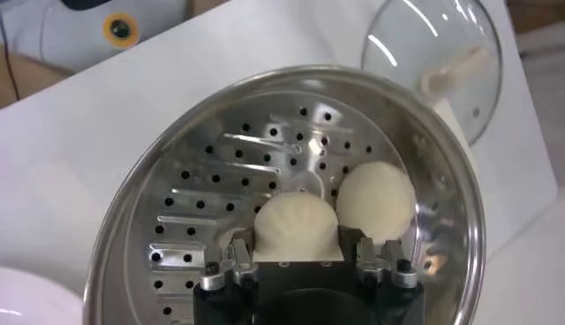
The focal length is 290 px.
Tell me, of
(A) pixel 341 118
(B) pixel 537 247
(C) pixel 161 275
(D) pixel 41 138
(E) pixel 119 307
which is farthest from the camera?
(B) pixel 537 247

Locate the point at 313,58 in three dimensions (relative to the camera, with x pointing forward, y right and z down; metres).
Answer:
(0.415, 0.042, -0.156)

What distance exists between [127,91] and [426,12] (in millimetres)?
462

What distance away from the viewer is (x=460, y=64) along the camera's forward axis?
417 mm

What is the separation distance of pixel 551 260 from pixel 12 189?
2.633 feet

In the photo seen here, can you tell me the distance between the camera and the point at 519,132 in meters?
0.553

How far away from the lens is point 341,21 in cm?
42.3

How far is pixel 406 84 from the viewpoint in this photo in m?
0.463

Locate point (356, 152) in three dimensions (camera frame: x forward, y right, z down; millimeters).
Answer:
(282, 69, -15)

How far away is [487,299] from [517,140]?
302 mm

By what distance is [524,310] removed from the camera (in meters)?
0.457

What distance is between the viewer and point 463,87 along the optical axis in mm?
500

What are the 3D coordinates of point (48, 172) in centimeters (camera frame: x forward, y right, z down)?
(33.0, -27.1, 0.5)

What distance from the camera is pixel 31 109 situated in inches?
12.57

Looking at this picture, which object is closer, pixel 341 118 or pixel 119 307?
pixel 119 307

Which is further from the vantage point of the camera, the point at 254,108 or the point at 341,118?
the point at 341,118

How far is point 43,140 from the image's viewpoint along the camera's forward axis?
0.326 meters

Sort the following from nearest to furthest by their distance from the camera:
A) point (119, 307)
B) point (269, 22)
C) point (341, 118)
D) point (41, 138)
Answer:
point (119, 307), point (341, 118), point (41, 138), point (269, 22)

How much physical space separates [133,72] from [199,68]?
7.8 cm

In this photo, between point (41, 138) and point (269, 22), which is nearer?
point (41, 138)

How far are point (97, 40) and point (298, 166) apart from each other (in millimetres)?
782

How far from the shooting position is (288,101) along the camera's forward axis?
25.2 centimetres

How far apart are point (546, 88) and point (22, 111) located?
4.602 feet
